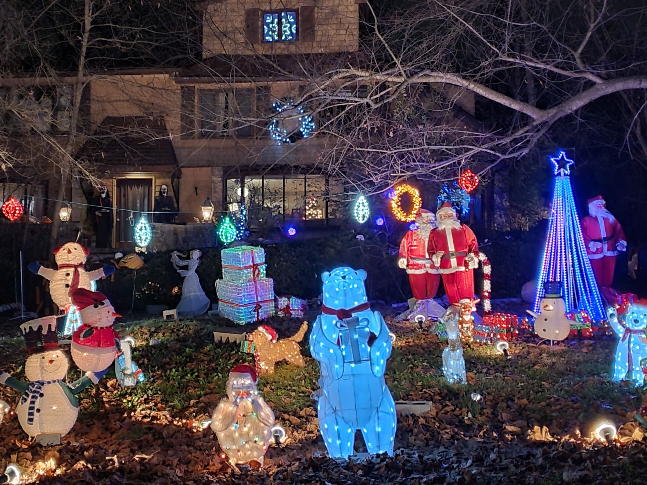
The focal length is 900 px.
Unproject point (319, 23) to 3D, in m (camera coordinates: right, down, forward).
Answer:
(-0.15, -6.52, 27.16)

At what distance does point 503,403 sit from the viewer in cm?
991

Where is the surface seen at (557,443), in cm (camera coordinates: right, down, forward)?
(207, 179, 819)

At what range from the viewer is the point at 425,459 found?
772 centimetres

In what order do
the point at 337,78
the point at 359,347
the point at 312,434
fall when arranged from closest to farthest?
the point at 359,347
the point at 312,434
the point at 337,78

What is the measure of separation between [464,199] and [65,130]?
9.69m

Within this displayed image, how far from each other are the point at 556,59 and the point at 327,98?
290cm

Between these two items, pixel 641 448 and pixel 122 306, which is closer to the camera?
pixel 641 448

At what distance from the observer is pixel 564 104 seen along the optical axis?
11.1 metres

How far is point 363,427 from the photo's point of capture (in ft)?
24.6

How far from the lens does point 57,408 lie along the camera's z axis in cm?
783

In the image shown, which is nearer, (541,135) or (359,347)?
(359,347)

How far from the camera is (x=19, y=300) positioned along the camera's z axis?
19.5 m

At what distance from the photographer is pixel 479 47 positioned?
1215 cm

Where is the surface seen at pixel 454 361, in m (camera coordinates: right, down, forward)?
(1.52, 1.40, 10.68)

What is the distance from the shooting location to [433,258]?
14.1m

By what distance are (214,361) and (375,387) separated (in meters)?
4.34

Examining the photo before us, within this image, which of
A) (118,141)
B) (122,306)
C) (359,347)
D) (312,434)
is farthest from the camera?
(118,141)

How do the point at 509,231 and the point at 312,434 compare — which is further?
the point at 509,231

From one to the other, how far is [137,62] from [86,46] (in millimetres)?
11854

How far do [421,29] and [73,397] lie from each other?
7.00 metres

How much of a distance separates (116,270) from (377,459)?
10.2m

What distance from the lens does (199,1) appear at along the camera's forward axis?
834 inches
